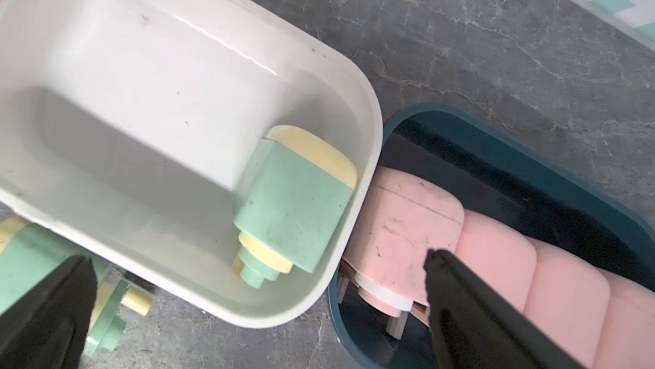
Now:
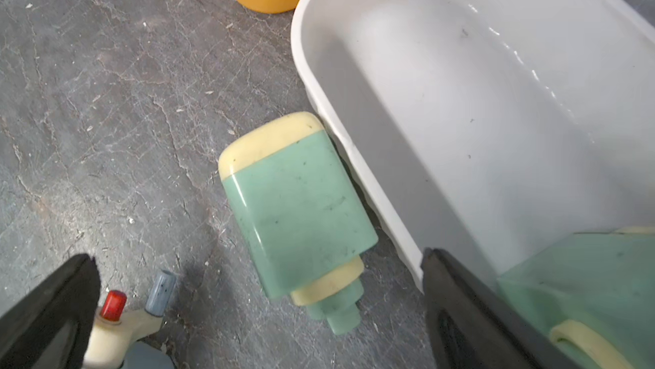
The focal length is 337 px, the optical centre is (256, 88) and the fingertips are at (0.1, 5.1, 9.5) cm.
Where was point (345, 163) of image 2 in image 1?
[56, 238]
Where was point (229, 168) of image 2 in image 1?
out of view
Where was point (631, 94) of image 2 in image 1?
[253, 31]
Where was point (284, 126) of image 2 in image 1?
out of view
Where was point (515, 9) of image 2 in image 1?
out of view
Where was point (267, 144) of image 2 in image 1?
out of view
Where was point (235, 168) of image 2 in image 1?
out of view
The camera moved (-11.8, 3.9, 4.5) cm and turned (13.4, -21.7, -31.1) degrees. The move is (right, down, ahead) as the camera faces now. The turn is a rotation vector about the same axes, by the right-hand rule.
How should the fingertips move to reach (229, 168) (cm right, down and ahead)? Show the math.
Match in image 1: out of view, so can't triangulate
Depth ≈ 15.4 cm
Right of the camera ≈ -1.3 cm
Down from the camera ≈ 3.4 cm
From the fingertips = (right, down, depth) − fingertips = (-1.3, 3.4, 15.4) − (0.1, 5.1, 9.5) = (-1.4, -1.7, 5.9) cm
Is that point where the fingertips would close? no
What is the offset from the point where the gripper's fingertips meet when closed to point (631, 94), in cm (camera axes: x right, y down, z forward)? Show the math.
Match in image 1: (253, 31)
Lens distortion: small
Without the rotation = (253, 31) rotated by (-13.4, 21.7, 31.1) degrees = (391, 149)
Disparity in x = 391 − 631 = -240 px
Pixels from centre = 391 − 256 = 135 px
Depth = (focal length × move right − pixels from centre × move ahead) ÷ disparity = (337 × (-11.8) − 135 × 4.5) ÷ (-240) = (-3976.6 − 607.5) ÷ (-240) = -4584.1 ÷ (-240) = 19.1 cm
Right of the camera = (x − centre x) × depth ÷ focal length = (631 − 256) × 19.1 ÷ 337 = 21.3 cm
Down from the camera = (y − centre y) × depth ÷ focal length = (94 − 88) × 19.1 ÷ 337 = 0.3 cm
From the fingertips = (right, down, depth) − fingertips = (21.3, 0.3, 19.1) − (0.1, 5.1, 9.5) = (21.2, -4.8, 9.6) cm
Is that point where the fingertips would close? no
